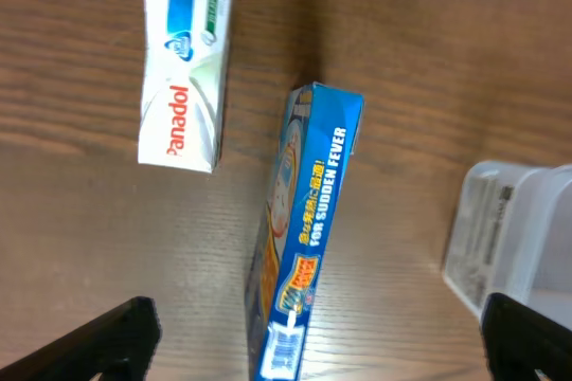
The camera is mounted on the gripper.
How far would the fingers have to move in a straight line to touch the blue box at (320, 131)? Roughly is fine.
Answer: 3 inches
